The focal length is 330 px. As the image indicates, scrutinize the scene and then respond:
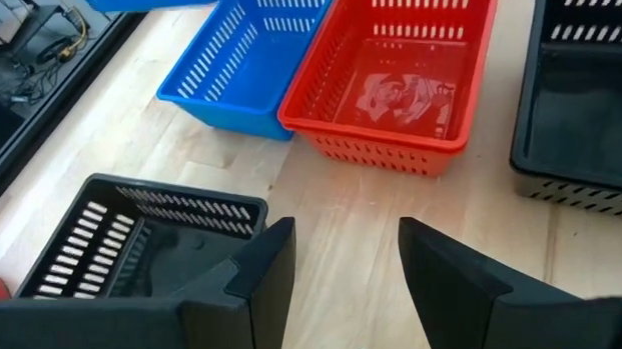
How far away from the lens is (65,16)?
115.27 inches

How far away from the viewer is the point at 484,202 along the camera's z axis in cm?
21.2

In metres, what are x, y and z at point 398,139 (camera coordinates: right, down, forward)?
(0.048, -0.019, 0.178)

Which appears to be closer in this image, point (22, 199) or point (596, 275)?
point (596, 275)

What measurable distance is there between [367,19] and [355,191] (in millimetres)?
155

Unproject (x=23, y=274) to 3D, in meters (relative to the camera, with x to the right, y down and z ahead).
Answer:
(-0.255, 0.089, 0.288)

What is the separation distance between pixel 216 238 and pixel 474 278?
21.9 centimetres

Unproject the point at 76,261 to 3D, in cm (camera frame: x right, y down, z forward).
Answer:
(-17.2, 6.4, 23.8)

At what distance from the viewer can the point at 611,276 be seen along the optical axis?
17.5cm

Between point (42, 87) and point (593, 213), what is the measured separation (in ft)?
10.81

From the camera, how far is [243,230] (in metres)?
0.24

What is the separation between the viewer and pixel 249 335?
0.203ft

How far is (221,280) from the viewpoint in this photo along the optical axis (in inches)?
2.56

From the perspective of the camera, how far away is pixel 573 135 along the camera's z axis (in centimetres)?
21.1

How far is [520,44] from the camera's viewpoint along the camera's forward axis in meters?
0.26

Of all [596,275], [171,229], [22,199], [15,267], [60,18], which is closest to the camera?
[596,275]

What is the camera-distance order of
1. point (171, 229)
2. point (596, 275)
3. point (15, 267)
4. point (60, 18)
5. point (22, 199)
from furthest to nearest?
point (60, 18) > point (22, 199) > point (15, 267) > point (171, 229) > point (596, 275)

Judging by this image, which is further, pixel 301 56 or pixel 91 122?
pixel 91 122

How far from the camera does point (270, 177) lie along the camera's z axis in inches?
10.49

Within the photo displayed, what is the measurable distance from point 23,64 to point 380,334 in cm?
371.3

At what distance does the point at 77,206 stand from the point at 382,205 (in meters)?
0.22

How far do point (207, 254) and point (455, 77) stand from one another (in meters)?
0.24
